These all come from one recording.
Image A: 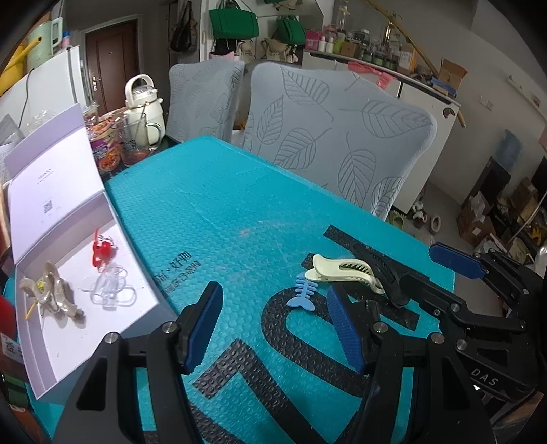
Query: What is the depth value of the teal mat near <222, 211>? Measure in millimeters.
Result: 299 mm.
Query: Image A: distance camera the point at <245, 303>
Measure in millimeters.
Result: 214 mm.
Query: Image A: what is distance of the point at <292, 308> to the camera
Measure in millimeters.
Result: 214 mm.
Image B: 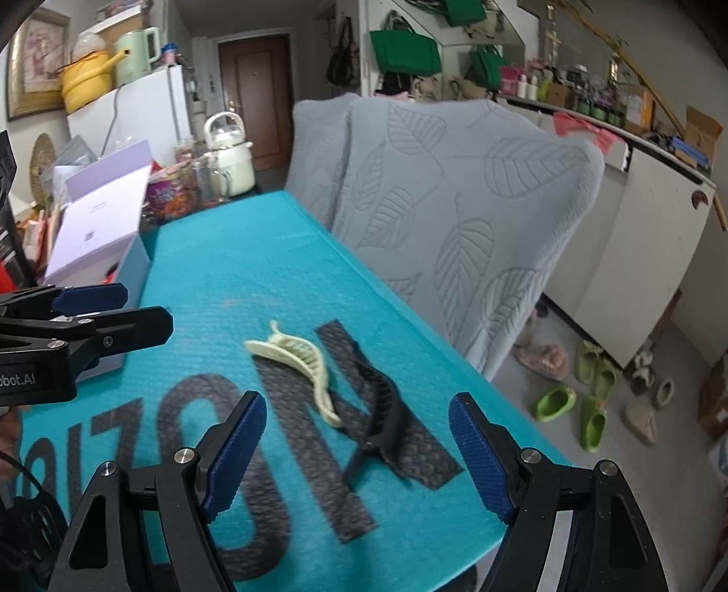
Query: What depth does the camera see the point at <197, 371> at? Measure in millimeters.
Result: 222 mm.
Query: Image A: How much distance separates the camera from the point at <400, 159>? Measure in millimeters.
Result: 346 mm.
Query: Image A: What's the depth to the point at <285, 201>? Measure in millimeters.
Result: 320 mm.
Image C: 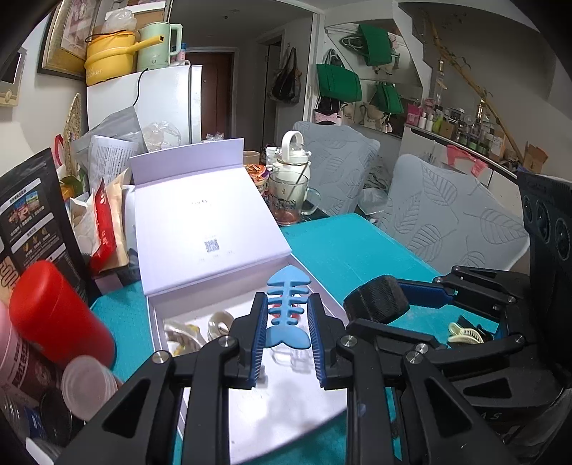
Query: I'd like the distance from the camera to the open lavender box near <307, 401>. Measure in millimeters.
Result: 202 mm.
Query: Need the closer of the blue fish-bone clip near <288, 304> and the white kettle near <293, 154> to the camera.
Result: The blue fish-bone clip.
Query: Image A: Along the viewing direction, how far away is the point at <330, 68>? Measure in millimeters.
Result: 1105 mm.
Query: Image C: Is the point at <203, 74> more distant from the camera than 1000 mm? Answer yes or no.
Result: Yes.
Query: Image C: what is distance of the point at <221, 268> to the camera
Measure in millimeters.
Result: 284 mm.
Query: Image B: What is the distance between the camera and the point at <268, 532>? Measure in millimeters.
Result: 126 mm.
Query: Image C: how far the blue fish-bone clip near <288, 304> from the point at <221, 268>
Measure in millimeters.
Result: 186 mm.
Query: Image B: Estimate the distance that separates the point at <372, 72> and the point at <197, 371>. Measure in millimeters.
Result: 1983 mm.
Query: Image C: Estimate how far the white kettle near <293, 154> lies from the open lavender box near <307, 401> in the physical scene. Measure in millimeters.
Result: 502 mm.
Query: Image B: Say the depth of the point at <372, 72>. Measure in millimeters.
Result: 1495 mm.
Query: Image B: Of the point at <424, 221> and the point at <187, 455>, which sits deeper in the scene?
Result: The point at <424, 221>.
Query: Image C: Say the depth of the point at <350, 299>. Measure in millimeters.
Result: 128 mm.
